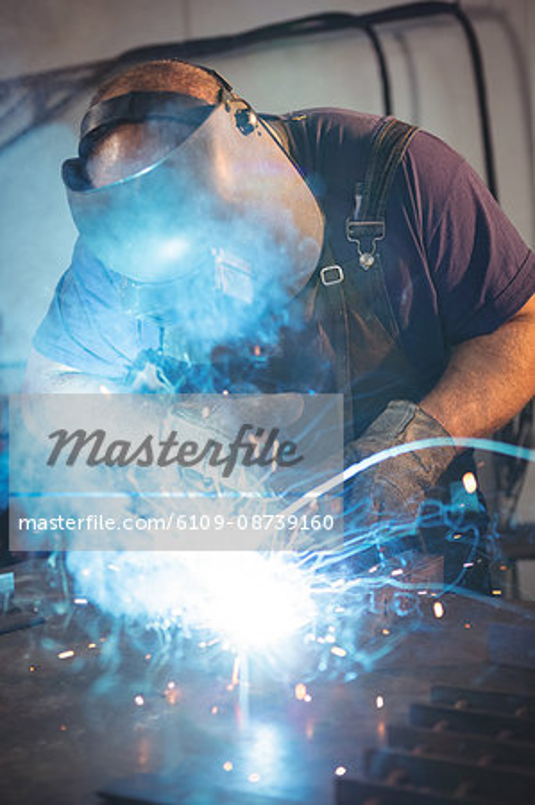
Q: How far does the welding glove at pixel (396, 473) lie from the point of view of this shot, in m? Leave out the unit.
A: 1.34
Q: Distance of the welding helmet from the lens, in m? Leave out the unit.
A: 1.22
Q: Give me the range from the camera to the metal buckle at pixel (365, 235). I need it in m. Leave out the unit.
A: 1.44
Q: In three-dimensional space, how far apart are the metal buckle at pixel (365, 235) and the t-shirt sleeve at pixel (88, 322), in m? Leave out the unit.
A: 0.38
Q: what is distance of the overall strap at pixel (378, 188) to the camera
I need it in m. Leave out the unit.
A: 1.43
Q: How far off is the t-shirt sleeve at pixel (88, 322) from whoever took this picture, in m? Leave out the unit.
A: 1.52
